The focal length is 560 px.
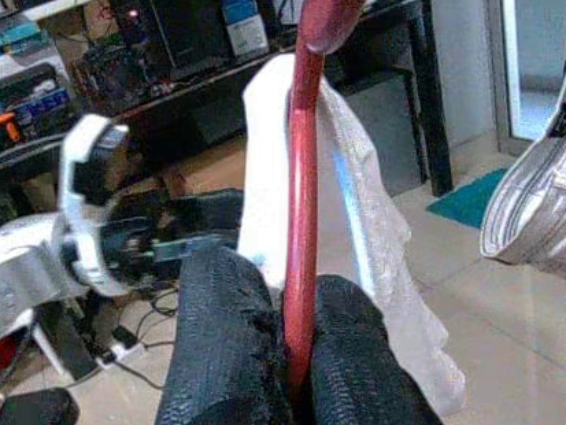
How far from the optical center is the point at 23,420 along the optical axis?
93.7cm

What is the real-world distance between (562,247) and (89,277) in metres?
0.473

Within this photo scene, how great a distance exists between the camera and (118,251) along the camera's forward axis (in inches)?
12.98

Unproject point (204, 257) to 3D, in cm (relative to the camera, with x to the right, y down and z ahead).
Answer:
(-1.3, 0.7, 8.7)

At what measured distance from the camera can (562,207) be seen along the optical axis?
55.4cm

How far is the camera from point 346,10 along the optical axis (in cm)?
7.7

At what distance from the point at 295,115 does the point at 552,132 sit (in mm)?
642

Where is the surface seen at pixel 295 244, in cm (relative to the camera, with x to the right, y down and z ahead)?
(0.1, 0.5, 7.7)

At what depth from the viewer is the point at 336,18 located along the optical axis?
7.7cm

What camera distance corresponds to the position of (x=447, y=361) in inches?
7.44

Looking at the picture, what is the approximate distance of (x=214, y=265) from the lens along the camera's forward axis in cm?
8.3

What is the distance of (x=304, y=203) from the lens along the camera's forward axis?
0.261 feet

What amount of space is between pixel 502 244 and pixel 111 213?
1.646ft

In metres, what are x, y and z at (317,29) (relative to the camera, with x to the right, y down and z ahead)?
(0.005, -0.026, 0.080)

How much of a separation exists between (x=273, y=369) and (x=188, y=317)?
0.050 ft

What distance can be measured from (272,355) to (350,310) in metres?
0.017

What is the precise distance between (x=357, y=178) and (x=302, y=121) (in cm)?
4.2

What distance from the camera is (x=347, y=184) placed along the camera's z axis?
4.84 inches
